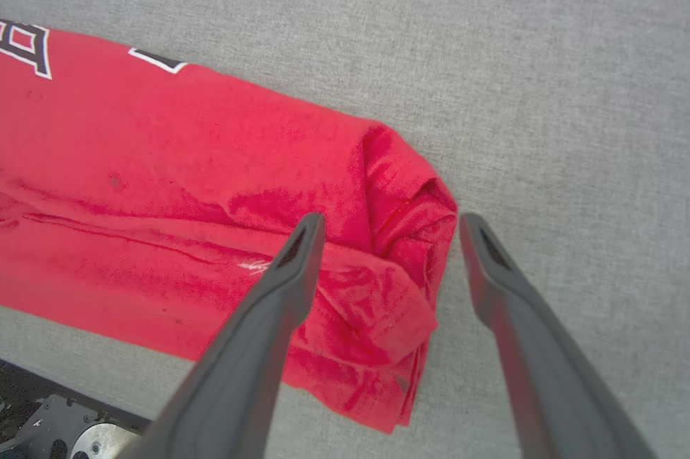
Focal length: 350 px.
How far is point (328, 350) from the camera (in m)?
0.149
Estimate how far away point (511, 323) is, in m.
0.074
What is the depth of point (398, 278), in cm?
14.1
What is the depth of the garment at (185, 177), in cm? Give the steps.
Actual span ≈ 14.1 cm
Edges: (134, 343), (218, 74)
Span in pixels = √((218 - 134)² + (343 - 74)²) = 282 px
Distance from the camera = focal length · actual span / span in pixels = 350 · 14.1 / 282 = 17.5 cm
